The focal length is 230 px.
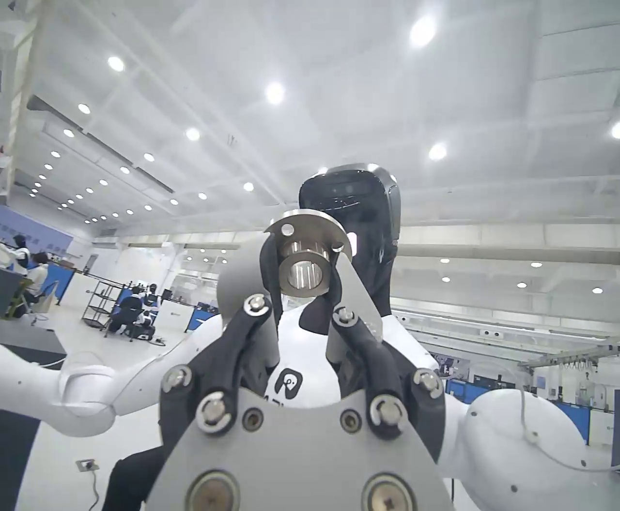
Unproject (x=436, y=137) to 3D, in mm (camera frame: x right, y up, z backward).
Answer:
(2457, 2229, -4131)

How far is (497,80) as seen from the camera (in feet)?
10.34

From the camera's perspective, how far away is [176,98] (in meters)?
4.35

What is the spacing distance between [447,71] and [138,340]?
7.86 metres

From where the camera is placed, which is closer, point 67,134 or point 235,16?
point 235,16

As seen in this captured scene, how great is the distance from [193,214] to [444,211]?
756.7cm

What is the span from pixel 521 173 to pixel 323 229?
20.549 feet

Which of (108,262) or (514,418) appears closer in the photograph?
(514,418)

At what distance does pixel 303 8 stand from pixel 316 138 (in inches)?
77.66

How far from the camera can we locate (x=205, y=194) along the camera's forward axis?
6826 millimetres

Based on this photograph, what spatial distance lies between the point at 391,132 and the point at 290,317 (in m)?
4.86

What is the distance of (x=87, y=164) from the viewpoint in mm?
6153

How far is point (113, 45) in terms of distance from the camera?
3599mm

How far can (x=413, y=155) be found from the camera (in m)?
4.53

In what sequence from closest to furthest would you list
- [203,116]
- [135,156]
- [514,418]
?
1. [514,418]
2. [203,116]
3. [135,156]

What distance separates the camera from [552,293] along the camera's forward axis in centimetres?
564.8

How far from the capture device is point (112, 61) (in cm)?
383.6

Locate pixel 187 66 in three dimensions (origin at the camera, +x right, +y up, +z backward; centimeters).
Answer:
(-199.1, 334.9, -380.6)

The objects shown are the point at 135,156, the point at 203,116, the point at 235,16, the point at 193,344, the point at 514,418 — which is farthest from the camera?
the point at 135,156

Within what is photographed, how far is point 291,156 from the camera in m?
5.11

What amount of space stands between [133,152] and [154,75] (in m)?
2.54

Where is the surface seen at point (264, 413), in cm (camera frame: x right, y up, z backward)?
(-1.0, -4.1, -6.1)

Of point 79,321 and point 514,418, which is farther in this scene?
point 79,321
